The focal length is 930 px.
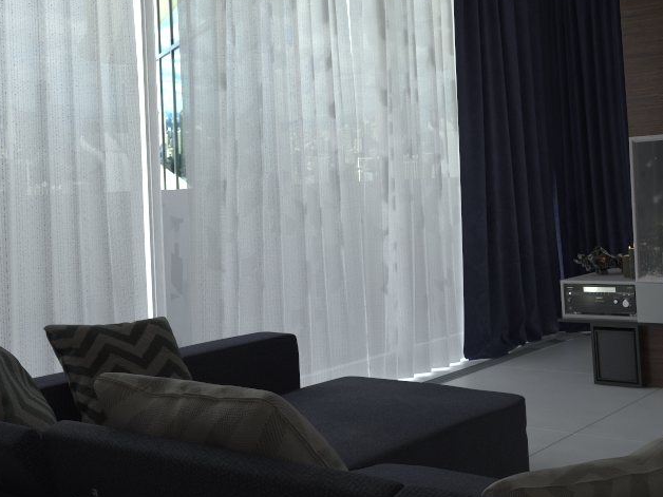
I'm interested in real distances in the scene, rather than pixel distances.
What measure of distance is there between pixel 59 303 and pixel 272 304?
1.03 meters

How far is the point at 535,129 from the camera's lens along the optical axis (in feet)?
19.7

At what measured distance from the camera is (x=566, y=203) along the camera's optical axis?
621 centimetres

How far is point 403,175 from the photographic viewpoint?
16.5 feet

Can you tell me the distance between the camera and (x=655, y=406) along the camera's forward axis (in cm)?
410

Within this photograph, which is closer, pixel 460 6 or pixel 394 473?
pixel 394 473

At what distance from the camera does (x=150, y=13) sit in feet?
12.9

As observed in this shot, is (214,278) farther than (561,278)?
No

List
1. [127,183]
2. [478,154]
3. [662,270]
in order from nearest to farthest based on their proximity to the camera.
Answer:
[127,183] → [662,270] → [478,154]

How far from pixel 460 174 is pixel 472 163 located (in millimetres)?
149

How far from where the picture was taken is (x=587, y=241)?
6109 millimetres

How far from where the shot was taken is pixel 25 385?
2.44m

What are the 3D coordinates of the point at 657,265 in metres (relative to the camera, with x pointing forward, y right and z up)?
(4.37, 1.54, -0.08)

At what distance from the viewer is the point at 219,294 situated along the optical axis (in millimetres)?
4027

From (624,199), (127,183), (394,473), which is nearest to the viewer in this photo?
(394,473)

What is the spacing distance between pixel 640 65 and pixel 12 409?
331 cm

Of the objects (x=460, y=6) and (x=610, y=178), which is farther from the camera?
(x=610, y=178)

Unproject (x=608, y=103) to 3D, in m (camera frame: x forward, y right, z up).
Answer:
(6.01, 1.83, 0.95)

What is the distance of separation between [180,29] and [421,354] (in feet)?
7.37

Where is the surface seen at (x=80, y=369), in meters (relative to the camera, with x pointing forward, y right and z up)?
(2.79, -0.71, -0.34)

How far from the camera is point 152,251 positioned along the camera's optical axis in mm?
3967

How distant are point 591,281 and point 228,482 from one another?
3.48 metres

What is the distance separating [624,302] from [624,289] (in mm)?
63
